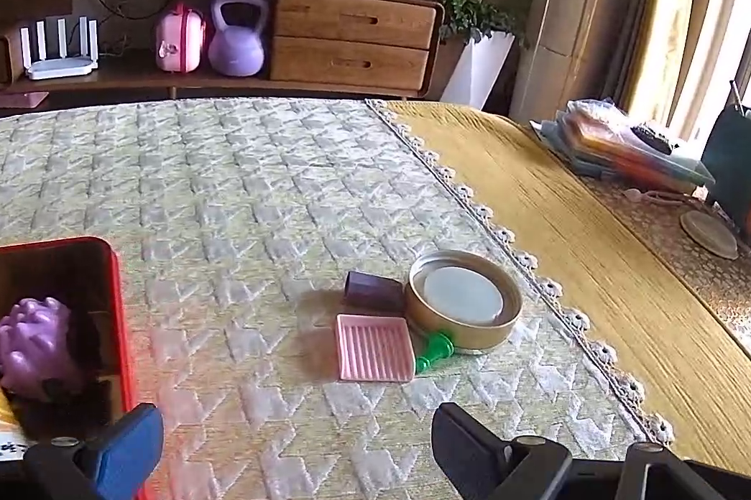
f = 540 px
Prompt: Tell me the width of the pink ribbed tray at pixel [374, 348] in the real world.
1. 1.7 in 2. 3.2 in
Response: 1.

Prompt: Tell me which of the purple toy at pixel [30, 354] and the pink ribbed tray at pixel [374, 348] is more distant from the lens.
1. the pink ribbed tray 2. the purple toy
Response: 1.

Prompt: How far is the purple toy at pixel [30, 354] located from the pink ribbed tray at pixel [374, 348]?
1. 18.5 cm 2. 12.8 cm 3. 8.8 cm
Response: 1.

